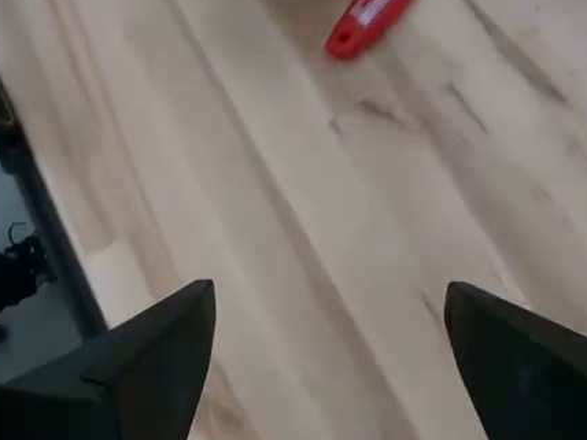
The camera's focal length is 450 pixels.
Estimate the distance that separates the point at (539, 432) and the point at (586, 278). [inches] 7.8
How far back from the lens is the point at (329, 102), in inches? 10.7
Tell me: the point at (539, 432) or the point at (408, 136), which is nearer the camera? point at (539, 432)
What's the depth of the point at (130, 344) in this frame, in inches? 2.7
How far off is the point at (586, 278) from whoever took this picture, in inches? 9.2
How far from the point at (130, 344) is the point at (477, 424), in inches? 8.9
Can you tell how far the point at (335, 263) is from the camera, in inches? 10.2
